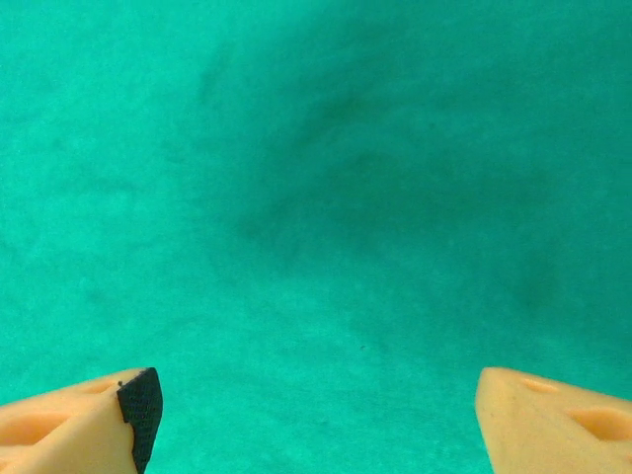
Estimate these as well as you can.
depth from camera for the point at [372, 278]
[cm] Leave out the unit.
13.1
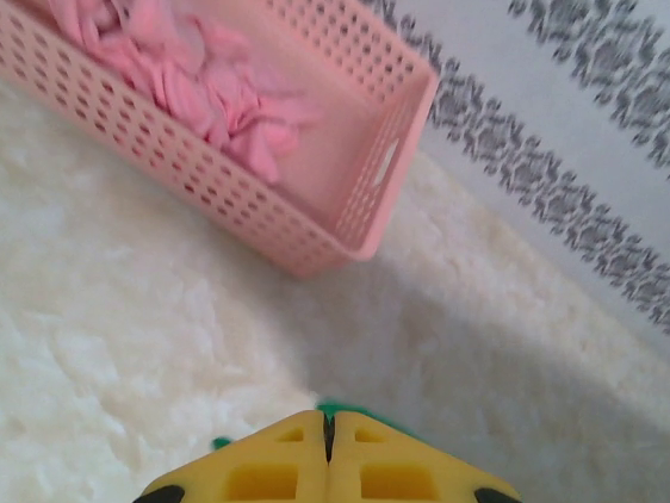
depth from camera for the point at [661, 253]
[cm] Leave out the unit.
54.8
